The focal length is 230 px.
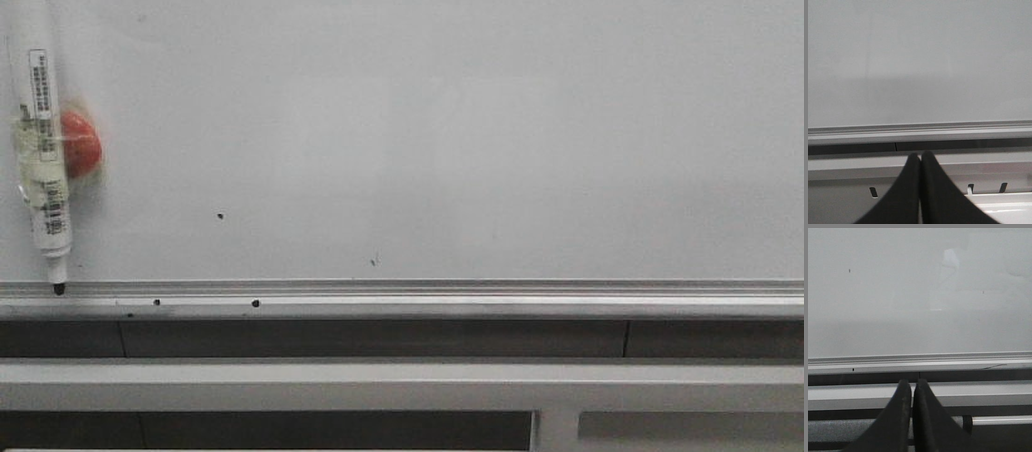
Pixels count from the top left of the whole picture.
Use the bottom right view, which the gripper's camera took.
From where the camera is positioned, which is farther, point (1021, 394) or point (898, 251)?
point (1021, 394)

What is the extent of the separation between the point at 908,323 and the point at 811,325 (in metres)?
0.09

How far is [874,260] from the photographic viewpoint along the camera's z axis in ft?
0.59

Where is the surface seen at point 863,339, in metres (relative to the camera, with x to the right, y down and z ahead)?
(-0.054, -0.001, 0.217)

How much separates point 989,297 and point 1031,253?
0.141ft

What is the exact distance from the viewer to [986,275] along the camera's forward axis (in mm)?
181

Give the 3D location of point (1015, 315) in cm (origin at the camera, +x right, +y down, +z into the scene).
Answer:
(8.3, -2.1, 20.4)

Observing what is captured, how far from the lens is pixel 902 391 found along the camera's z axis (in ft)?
0.32

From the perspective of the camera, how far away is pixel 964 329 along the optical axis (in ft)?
0.69

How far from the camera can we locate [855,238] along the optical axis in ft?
0.56

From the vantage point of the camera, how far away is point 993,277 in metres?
0.18

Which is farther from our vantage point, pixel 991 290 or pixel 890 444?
pixel 991 290

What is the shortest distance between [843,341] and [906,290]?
3.20 inches

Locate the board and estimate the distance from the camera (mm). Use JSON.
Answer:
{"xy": [903, 293], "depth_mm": 192}

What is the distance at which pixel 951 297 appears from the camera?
19.2cm

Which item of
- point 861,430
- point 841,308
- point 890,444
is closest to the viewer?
point 890,444

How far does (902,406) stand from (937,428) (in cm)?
1.7

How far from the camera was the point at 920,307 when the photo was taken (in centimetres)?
19.8
